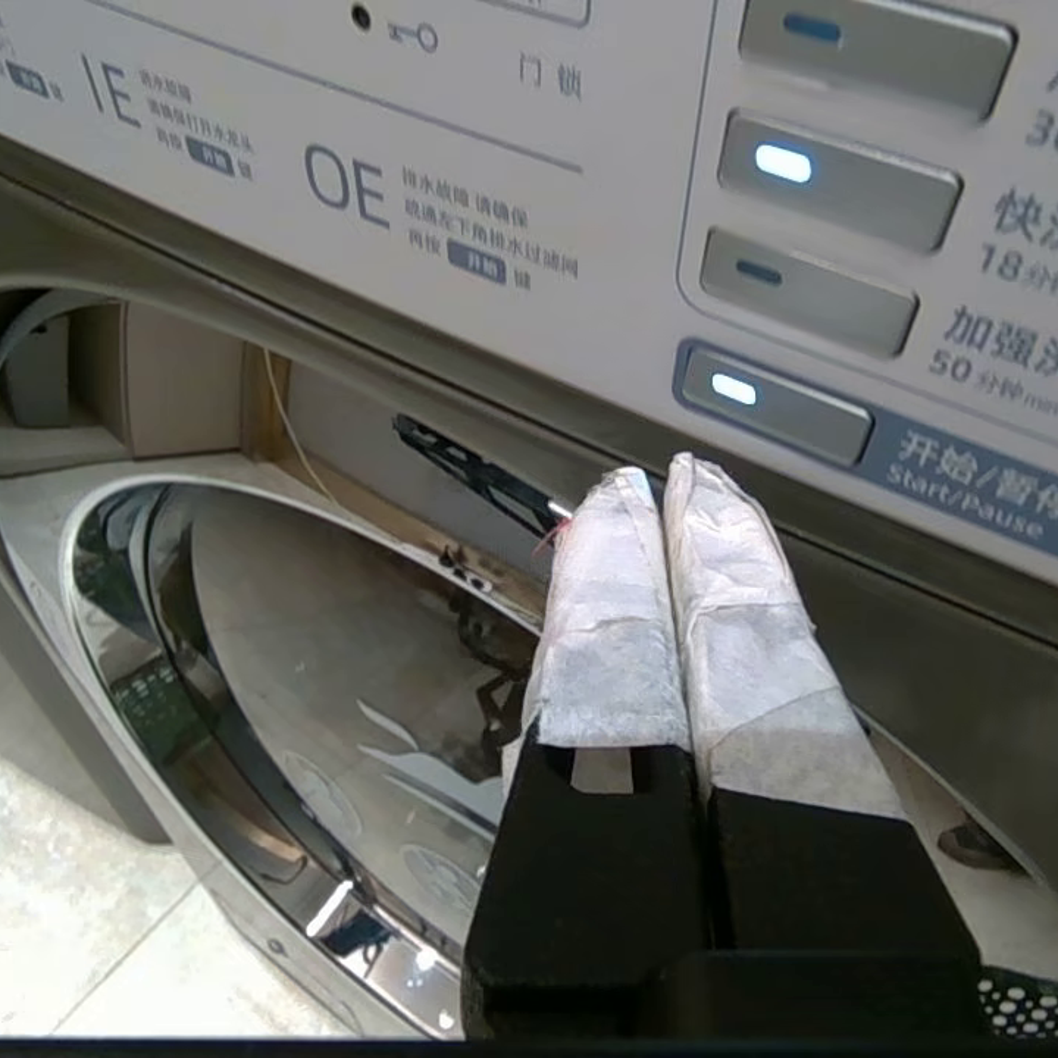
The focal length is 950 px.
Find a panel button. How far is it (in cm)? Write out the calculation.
Location: (867, 188)
Edges: (724, 144), (950, 216)
Apparent size = sqrt((950 - 724)**2 + (216 - 144)**2) = 237 px
Real size ~ 2.8 cm
Depth = focal length * real size / apparent size = 950 * 2.8 / 237 = 11.2 cm
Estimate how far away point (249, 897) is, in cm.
65.0
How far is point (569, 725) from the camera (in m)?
0.085
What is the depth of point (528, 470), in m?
0.185
